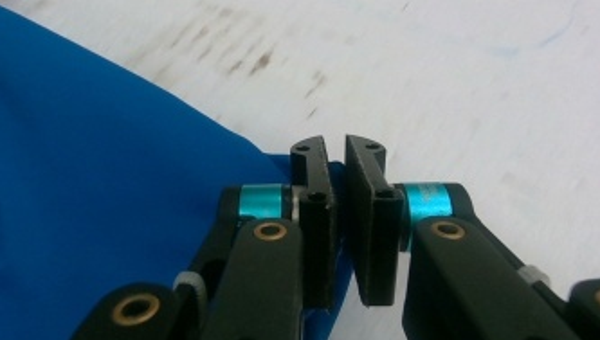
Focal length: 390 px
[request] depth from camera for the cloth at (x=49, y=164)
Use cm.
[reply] 15.7 centimetres
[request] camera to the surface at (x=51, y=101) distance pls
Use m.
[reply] 0.171 metres
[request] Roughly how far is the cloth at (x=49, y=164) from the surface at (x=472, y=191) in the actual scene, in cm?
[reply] 16.9 centimetres
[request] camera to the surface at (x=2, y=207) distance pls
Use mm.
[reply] 148 millimetres
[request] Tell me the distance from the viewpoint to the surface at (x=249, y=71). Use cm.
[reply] 19.8 centimetres
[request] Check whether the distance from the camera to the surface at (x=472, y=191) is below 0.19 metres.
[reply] yes
